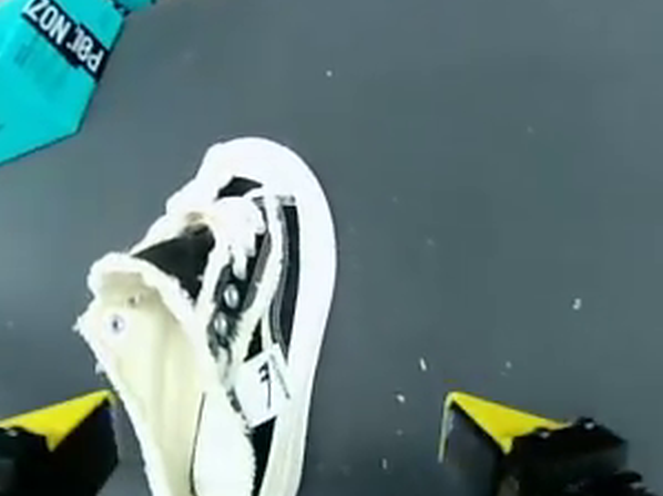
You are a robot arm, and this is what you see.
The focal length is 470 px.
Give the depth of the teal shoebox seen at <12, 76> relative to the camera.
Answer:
Its depth is about 40 cm.
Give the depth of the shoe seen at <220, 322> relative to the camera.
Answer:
Its depth is about 22 cm.
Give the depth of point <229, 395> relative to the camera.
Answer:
Its depth is about 21 cm.
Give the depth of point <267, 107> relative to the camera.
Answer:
Its depth is about 39 cm.
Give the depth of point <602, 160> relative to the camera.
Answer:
Its depth is about 27 cm.
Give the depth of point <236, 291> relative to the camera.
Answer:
Its depth is about 23 cm.
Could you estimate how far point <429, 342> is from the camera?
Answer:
Depth: 27 cm.
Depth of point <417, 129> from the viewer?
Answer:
I'd say 33 cm.
